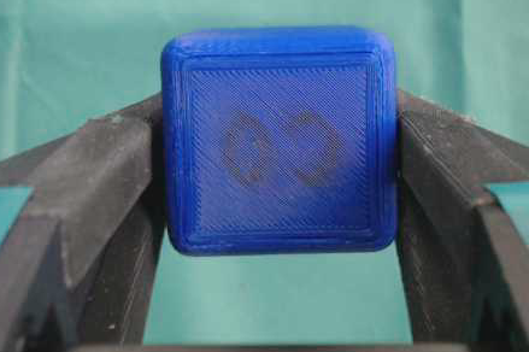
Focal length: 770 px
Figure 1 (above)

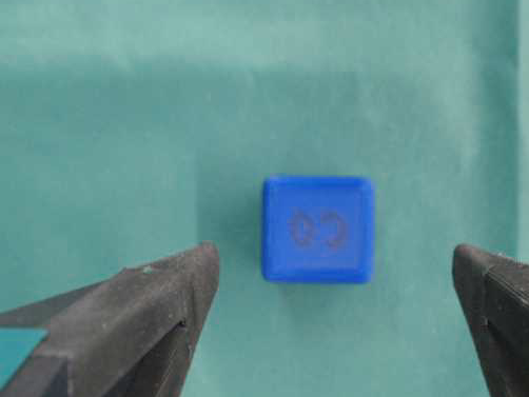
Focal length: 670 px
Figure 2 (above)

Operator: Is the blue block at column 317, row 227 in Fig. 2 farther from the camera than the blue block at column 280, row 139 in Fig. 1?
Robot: yes
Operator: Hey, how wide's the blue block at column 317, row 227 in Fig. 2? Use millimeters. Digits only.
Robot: 40
